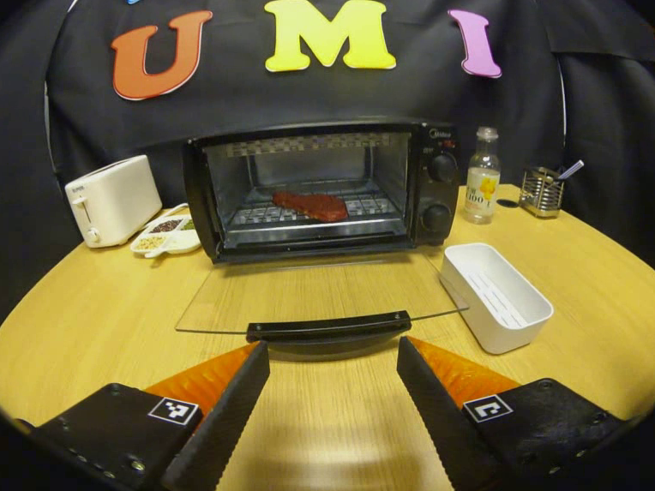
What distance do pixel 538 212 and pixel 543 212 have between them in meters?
0.010

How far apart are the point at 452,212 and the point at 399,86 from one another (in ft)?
1.454

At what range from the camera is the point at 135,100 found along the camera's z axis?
47.1 centimetres

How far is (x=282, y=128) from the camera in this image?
264 millimetres

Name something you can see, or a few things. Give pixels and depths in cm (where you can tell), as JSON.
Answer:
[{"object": "oven", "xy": [321, 186], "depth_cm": 50.5}, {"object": "desk", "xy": [89, 327]}, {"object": "door handle", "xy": [329, 328], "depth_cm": 21.8}]

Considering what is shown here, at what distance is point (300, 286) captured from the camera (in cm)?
33.0

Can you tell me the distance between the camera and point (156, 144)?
0.542 m

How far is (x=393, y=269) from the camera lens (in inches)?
13.73

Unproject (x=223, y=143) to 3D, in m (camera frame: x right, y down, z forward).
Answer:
(-0.117, -0.127, 0.270)

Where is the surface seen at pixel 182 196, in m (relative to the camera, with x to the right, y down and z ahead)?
(-0.373, -0.136, 0.620)

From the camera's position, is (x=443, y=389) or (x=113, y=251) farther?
(x=113, y=251)

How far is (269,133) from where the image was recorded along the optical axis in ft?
0.874

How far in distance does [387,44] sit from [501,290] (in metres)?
0.667

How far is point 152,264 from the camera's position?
380mm

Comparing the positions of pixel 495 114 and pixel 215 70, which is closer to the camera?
pixel 215 70

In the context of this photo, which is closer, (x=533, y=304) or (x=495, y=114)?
(x=533, y=304)

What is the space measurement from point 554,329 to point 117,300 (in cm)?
55.3

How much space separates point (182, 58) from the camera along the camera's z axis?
44.9 cm
